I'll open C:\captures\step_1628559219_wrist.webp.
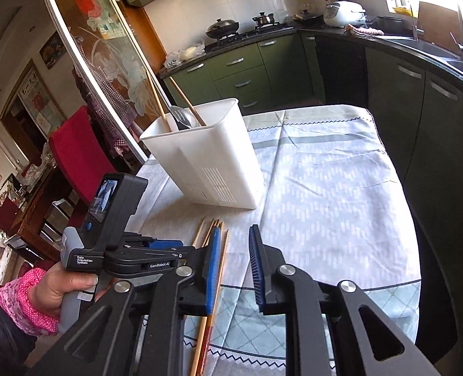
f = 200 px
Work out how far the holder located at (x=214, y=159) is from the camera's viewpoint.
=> 23.6 cm
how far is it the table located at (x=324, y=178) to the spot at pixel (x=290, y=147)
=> 10.5 cm
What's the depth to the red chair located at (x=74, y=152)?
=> 82.6 cm
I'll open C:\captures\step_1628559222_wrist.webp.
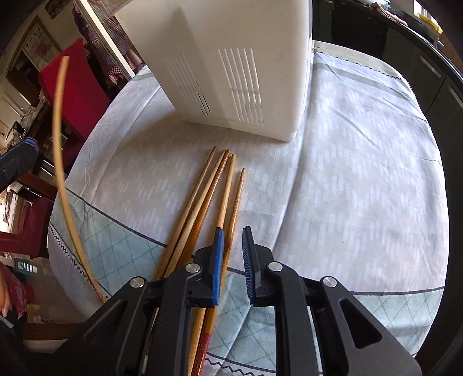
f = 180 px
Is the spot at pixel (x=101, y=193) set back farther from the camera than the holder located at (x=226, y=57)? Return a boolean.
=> true
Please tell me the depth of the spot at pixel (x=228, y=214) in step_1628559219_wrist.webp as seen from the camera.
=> 31.8 cm
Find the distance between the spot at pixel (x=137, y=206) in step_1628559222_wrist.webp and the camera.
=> 17.2 cm
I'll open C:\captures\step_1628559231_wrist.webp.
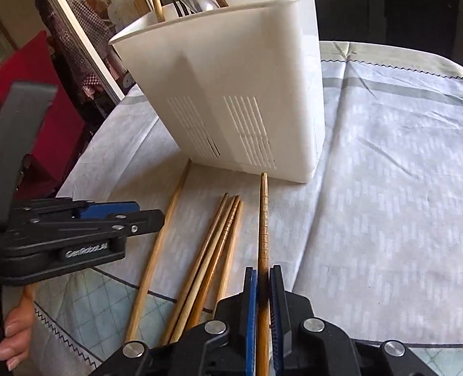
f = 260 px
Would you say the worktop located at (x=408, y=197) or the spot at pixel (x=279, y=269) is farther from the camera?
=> the worktop located at (x=408, y=197)
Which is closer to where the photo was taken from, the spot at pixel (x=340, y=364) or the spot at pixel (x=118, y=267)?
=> the spot at pixel (x=340, y=364)
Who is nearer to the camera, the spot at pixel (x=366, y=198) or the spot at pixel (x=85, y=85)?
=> the spot at pixel (x=366, y=198)
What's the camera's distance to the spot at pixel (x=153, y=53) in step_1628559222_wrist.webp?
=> 10.2 cm
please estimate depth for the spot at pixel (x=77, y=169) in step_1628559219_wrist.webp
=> 85.1 cm
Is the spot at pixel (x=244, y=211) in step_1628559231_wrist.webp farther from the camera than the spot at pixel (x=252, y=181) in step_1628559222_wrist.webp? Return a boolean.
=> true
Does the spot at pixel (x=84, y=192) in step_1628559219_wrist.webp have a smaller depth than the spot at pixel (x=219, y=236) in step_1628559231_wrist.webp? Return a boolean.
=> false
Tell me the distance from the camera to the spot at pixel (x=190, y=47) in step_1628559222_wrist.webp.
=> 9.0 cm
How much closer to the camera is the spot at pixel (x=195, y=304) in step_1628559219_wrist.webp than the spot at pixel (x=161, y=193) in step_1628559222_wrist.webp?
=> 10.7 cm
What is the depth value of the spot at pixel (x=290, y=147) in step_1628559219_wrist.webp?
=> 36.9 cm
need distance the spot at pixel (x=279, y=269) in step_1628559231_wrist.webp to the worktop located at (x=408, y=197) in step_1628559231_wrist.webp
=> 14.7 cm
